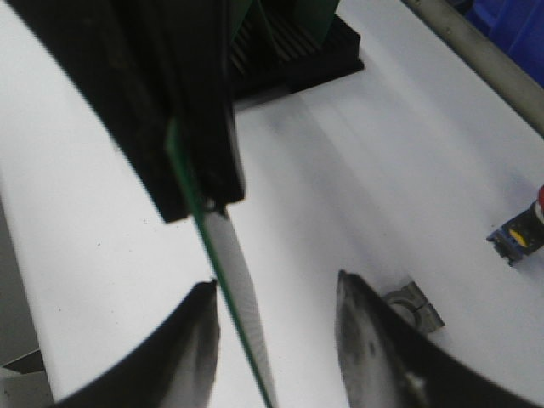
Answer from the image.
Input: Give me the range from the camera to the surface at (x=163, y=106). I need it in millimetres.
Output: 74
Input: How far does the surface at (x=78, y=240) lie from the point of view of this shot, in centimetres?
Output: 33.7
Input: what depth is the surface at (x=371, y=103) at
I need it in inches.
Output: 17.1
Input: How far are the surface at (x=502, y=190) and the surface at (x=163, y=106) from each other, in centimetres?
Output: 39.2
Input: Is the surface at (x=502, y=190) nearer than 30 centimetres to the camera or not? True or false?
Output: False.
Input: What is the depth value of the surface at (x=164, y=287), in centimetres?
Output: 32.4
